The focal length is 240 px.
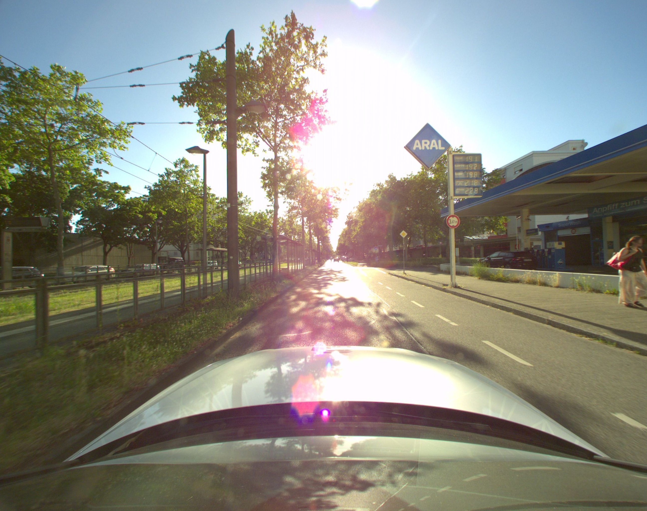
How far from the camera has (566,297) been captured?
719 cm

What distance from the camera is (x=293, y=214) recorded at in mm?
36117

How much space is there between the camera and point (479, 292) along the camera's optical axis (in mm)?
8928

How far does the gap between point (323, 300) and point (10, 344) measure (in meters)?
6.84

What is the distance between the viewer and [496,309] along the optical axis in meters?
6.83

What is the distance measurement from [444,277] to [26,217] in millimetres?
43583

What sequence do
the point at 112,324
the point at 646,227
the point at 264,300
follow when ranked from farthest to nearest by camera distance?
1. the point at 646,227
2. the point at 264,300
3. the point at 112,324

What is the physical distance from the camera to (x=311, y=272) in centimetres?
2304

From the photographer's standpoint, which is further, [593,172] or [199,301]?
[593,172]

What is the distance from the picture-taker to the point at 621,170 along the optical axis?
10.3 m

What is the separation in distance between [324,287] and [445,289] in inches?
216

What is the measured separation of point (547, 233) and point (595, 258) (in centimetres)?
477

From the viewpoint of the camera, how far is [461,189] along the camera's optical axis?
10712 mm

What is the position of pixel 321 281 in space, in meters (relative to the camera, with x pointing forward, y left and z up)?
(15.59, 0.43, -1.72)

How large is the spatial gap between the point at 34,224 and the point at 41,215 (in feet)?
4.53

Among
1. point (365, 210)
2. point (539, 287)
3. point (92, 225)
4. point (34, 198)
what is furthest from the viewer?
point (365, 210)

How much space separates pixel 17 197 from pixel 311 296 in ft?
103

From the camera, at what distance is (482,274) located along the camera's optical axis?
43.0 ft

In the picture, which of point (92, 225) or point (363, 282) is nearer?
point (363, 282)

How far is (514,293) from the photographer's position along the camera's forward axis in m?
8.23

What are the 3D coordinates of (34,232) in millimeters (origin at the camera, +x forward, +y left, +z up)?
(29379, 35586, 2574)

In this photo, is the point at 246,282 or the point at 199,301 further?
the point at 246,282

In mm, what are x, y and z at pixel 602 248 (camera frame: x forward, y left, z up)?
(18886, -21443, 413)
